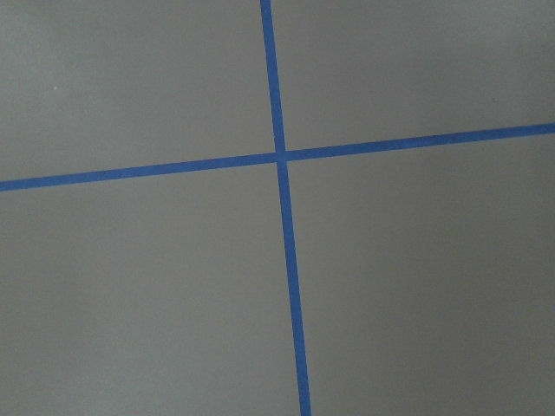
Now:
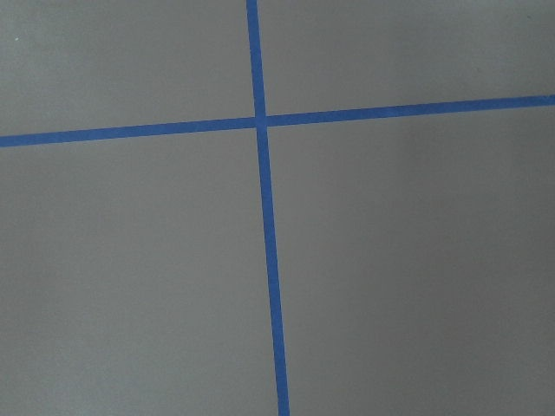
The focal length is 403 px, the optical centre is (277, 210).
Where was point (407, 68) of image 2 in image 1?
[422, 100]
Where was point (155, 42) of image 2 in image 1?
[181, 85]
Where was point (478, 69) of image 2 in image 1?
[493, 99]
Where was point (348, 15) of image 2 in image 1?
[362, 52]
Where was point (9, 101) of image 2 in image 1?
[48, 145]
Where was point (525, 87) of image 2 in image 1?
[542, 114]
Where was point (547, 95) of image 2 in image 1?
out of view
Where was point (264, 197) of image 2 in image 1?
[286, 228]
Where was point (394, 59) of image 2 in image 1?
[409, 92]
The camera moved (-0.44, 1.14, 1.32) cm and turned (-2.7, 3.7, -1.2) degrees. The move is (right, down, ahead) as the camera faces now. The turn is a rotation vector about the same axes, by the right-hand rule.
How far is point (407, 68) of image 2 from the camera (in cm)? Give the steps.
Same point in image 1: (422, 100)
Lens distortion: small
Without the rotation = (422, 100) rotated by (2.7, -3.7, 1.2) degrees = (397, 85)
Parallax in y = 85 - 68 = 17 px
Pixels from centre = 85 - 210 = -125 px
Depth = (focal length * move down - pixels from centre * move ahead) / parallax = (403 * 1.14 - (-125) * 1.32) / 17 = (459.42 - (-165)) / 17 = 624.42 / 17 = 36.7 cm
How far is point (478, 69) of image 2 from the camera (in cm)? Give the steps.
Same point in image 1: (493, 99)
Lens distortion: small
Without the rotation = (493, 99) rotated by (2.7, -3.7, 1.2) degrees = (466, 86)
Parallax in y = 86 - 69 = 17 px
Pixels from centre = 86 - 210 = -124 px
Depth = (focal length * move down - pixels from centre * move ahead) / parallax = (403 * 1.14 - (-124) * 1.32) / 17 = (459.42 - (-163.68)) / 17 = 623.1 / 17 = 36.7 cm
